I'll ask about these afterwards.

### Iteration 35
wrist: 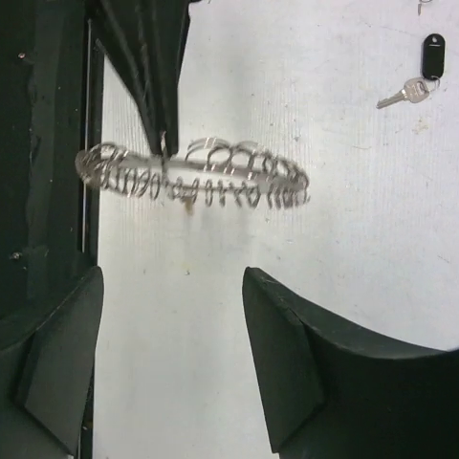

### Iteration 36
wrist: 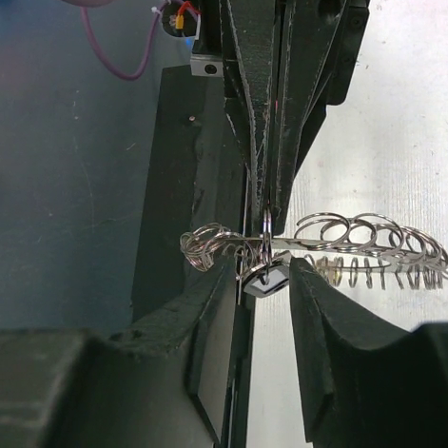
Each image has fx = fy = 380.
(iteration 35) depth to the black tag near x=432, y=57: 390 mm
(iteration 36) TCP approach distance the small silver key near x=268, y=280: 5 mm
